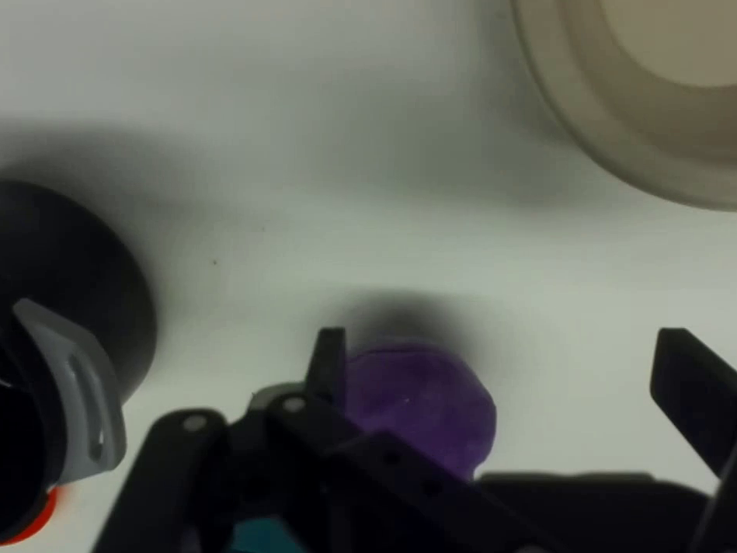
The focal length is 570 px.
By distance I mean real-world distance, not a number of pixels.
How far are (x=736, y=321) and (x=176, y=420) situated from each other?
22.8 centimetres

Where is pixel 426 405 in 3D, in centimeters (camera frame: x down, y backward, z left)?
(4.5, -19.8, -2.0)

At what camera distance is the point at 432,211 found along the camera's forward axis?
0.226m

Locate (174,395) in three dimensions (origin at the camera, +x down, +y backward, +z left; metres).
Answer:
(0.056, -0.271, 0.091)

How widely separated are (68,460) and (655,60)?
0.778ft

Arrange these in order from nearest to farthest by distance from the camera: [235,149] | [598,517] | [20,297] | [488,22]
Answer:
1. [598,517]
2. [20,297]
3. [488,22]
4. [235,149]

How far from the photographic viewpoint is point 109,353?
0.661 feet

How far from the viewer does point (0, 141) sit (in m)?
0.229

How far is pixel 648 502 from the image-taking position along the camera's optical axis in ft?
0.295

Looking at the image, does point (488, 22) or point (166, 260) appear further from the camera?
point (166, 260)

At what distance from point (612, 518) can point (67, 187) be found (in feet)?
0.751

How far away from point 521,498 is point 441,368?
0.383ft

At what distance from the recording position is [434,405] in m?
0.199

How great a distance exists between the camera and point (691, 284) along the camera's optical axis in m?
0.229

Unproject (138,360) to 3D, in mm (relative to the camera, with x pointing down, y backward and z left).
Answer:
(34, -230, 91)

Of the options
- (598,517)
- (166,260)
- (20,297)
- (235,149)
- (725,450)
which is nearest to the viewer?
(598,517)

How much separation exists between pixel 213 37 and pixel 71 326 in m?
0.112

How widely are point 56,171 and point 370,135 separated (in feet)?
0.415

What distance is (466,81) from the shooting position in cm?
20.6

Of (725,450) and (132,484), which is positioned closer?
(132,484)

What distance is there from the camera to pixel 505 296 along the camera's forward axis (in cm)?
23.8

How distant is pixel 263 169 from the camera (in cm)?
22.5

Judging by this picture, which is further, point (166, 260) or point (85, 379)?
point (166, 260)
